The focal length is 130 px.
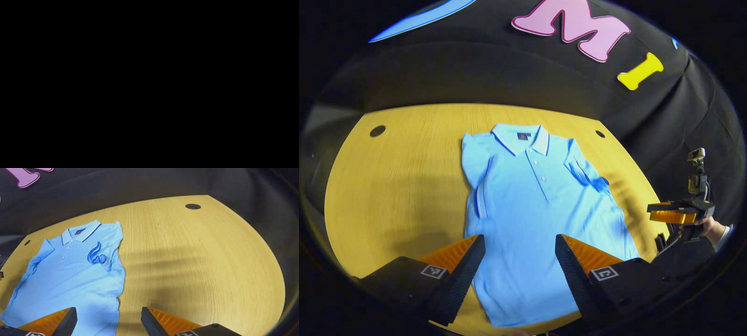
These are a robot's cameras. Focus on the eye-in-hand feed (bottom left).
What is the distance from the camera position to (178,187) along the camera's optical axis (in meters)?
0.49

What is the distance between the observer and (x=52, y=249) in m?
0.36

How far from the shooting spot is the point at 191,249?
0.30m

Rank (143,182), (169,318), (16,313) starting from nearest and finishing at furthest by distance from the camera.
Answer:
(169,318) → (16,313) → (143,182)

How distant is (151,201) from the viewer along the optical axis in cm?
52.5

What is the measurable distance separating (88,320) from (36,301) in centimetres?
19.2

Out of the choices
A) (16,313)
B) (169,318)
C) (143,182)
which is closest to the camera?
(169,318)

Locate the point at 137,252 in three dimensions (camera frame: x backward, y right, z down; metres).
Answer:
(-0.312, -0.029, 0.000)

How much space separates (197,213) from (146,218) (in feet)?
0.66

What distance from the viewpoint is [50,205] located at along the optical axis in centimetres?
40.3

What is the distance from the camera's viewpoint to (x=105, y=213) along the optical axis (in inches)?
19.55

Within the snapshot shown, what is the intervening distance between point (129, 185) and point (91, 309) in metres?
0.51

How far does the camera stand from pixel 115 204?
0.53 meters

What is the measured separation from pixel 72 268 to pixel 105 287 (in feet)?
0.42

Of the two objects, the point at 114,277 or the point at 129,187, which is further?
the point at 129,187

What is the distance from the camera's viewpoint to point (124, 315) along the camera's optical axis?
0.20 m

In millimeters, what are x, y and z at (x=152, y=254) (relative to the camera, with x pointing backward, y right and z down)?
(-302, 7, 6)

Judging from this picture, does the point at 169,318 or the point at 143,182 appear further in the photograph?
the point at 143,182

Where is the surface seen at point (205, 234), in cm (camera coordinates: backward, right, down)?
(-33.5, 17.6, -6.1)

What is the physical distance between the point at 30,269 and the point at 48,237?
0.21 meters

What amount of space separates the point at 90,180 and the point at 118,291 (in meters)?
0.47

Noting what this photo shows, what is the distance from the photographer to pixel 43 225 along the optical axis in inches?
19.09

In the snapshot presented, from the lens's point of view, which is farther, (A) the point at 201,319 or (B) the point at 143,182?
(B) the point at 143,182
